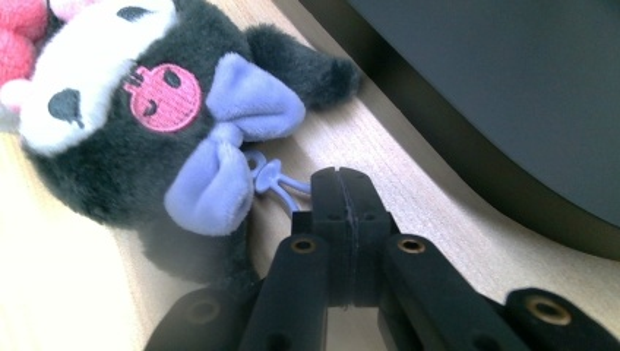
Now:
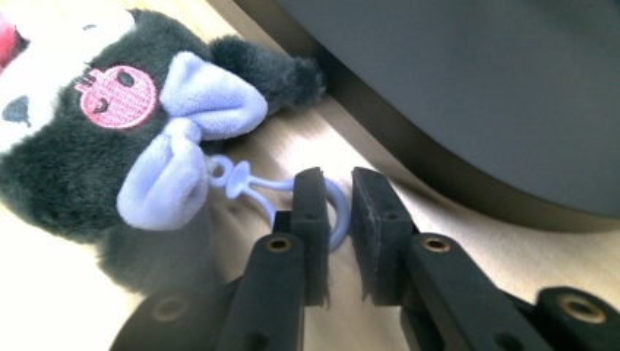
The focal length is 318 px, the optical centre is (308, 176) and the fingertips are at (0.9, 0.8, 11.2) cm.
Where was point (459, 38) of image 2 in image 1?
[527, 38]
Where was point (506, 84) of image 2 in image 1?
[577, 90]
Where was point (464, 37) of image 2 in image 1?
[533, 37]
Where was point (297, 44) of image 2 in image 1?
[348, 32]
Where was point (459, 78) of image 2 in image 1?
[524, 80]
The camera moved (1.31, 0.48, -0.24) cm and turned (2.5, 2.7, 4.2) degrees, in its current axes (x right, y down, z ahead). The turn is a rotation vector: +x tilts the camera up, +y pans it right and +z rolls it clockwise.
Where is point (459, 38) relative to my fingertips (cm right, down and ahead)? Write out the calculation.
Match in image 1: (527, 38)
Lens distortion: small
Without the rotation = (527, 38) rotated by (-2.5, -2.7, -4.2) degrees = (492, 44)
Disparity in x = 492 − 459 = 33 px
Pixels from centre = 492 − 308 = 184 px
Depth = (focal length × move right − pixels from centre × move ahead) ÷ disparity = (318 × 1.31 − 184 × (-0.24)) ÷ 33 = (416.58 − (-44.16)) ÷ 33 = 460.74 ÷ 33 = 14.0 cm
Right of the camera = (x − centre x) × depth ÷ focal length = (459 − 308) × 14.0 ÷ 318 = 6.6 cm
Down from the camera = (y − centre y) × depth ÷ focal length = (38 − 176) × 14.0 ÷ 318 = -6.1 cm
Offset = (right, down, depth) − fingertips = (6.6, -6.1, 14.0) − (0.9, 0.8, 11.2) = (5.7, -6.9, 2.8) cm
Would closing now pinch that exact spot? no
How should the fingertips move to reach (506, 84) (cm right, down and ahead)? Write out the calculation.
Match in image 1: (577, 90)
Lens distortion: small
Without the rotation = (577, 90) rotated by (-2.5, -2.7, -4.2) degrees = (543, 90)
Disparity in x = 543 − 506 = 37 px
Pixels from centre = 543 − 308 = 235 px
Depth = (focal length × move right − pixels from centre × move ahead) ÷ disparity = (318 × 1.31 − 235 × (-0.24)) ÷ 37 = (416.58 − (-56.4)) ÷ 37 = 472.98 ÷ 37 = 12.8 cm
Right of the camera = (x − centre x) × depth ÷ focal length = (506 − 308) × 12.8 ÷ 318 = 8.0 cm
Down from the camera = (y − centre y) × depth ÷ focal length = (84 − 176) × 12.8 ÷ 318 = -3.7 cm
Offset = (right, down, depth) − fingertips = (8.0, -3.7, 12.8) − (0.9, 0.8, 11.2) = (7.1, -4.5, 1.6) cm
Would closing now pinch that exact spot? no
